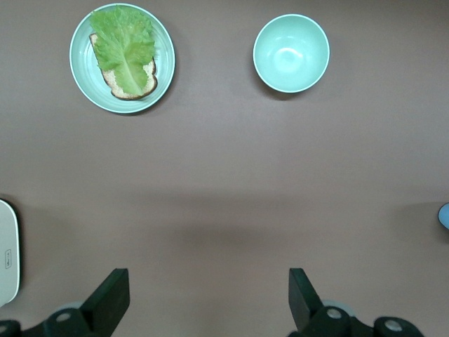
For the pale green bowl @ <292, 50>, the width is 5.3 inches.
